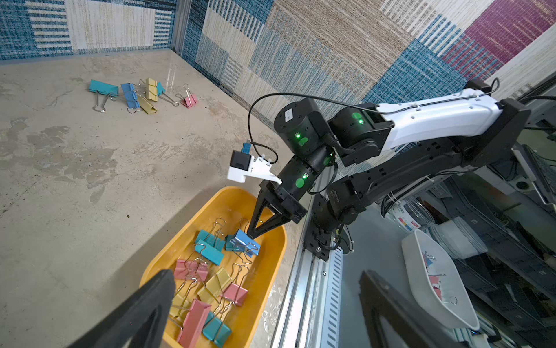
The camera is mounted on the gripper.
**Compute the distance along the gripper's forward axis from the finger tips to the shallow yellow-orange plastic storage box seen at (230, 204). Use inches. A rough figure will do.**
about 11 in

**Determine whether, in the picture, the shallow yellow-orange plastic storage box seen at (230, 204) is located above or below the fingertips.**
above

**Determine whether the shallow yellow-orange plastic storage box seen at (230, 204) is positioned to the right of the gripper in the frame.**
nope

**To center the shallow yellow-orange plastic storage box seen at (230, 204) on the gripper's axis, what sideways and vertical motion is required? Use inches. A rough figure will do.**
left: 3 in, then down: 7 in

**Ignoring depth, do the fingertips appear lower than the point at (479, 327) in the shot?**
nope

